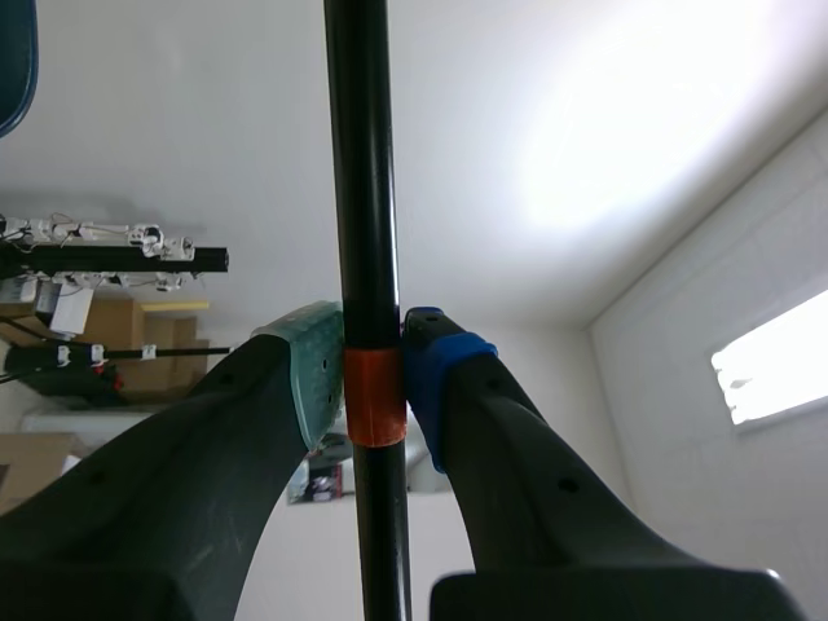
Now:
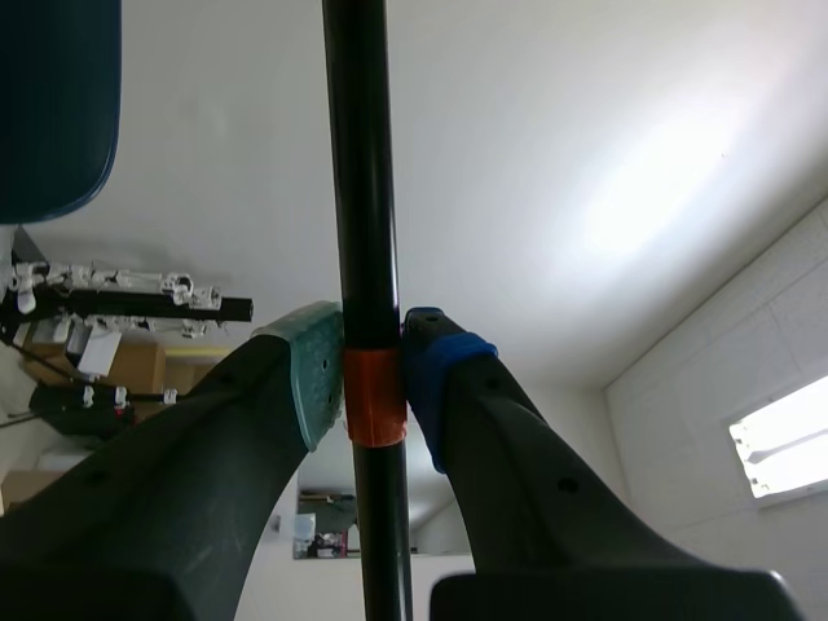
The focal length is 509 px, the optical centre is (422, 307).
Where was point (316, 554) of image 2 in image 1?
[311, 498]
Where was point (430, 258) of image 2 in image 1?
[409, 197]
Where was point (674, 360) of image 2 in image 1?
[658, 294]
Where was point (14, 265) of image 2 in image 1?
out of view
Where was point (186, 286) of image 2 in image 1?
[156, 237]
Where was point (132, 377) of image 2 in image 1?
[108, 334]
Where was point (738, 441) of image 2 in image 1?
[719, 371]
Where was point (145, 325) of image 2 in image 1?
[117, 280]
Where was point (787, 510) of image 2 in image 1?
[764, 433]
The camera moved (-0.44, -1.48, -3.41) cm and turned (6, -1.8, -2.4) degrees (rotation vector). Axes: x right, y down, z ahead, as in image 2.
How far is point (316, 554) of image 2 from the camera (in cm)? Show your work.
In image 1: (311, 498)
Lens distortion: small
With the camera's turn undone = (311, 498) rotated by (-6, 1.8, 2.4) degrees = (314, 555)
Disparity in x = 314 - 316 = -2 px, too small to triangulate
Depth ~ 213.4 cm
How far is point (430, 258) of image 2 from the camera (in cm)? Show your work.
In image 1: (409, 197)
Lens distortion: small
With the camera's turn undone = (409, 197) rotated by (-6, 1.8, 2.4) degrees = (429, 252)
Disparity in y = 252 - 258 = -6 px, too small to triangulate
Depth ~ 169.5 cm
